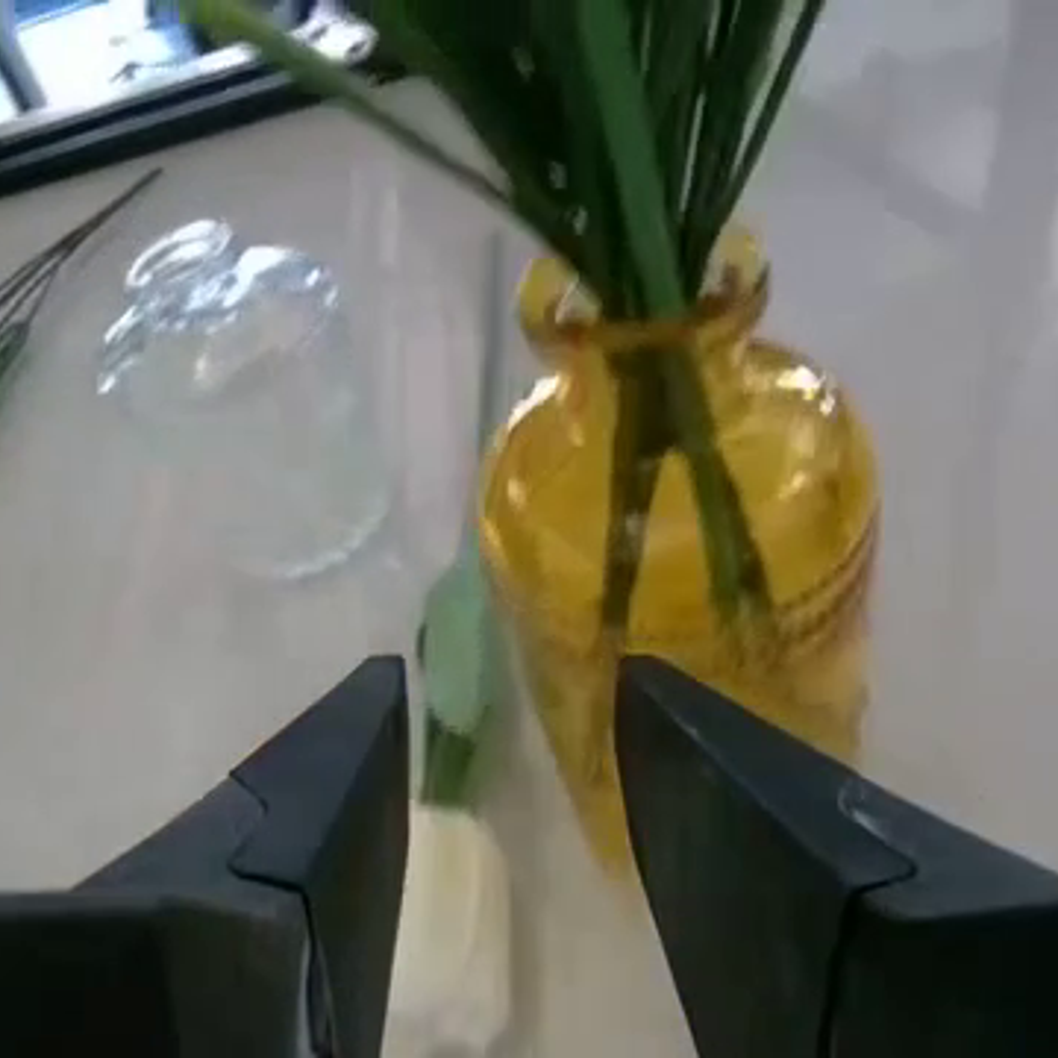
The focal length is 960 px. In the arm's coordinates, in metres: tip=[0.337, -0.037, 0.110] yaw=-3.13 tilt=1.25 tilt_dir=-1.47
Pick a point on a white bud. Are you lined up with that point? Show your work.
White bud: pixel (459, 900)
Where the gripper would land if lowered straight down: below the image
Error right in the image ≈ -0.030 m
Error up in the image ≈ 0.038 m
Image right, in the arm's axes = (cos(yaw), sin(yaw)) = (cos(-3.13), sin(-3.13)) = (-1.000, -0.012)
Image up, in the arm's axes = (-sin(yaw), cos(yaw)) = (0.012, -1.000)
Move = error right × image right + error up × image up = -0.030 × (-1.000, -0.012) + 0.038 × (0.012, -1.000) = (0.030, -0.038) m
Goal = tip + move = (0.337, -0.037) + (0.030, -0.038) = (0.367, -0.075) m
Length of the move = √(0.030² + (-0.038)²) = 0.048 m
Lined up (within 0.02 m)? 0.048 ≥ 0.02, so no
